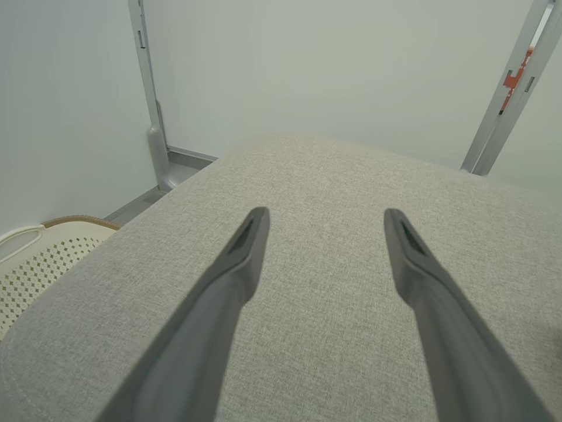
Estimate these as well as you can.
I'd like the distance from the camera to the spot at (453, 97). 653 millimeters
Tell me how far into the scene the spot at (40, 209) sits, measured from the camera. 585 millimeters
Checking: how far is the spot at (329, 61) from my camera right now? 722 millimeters
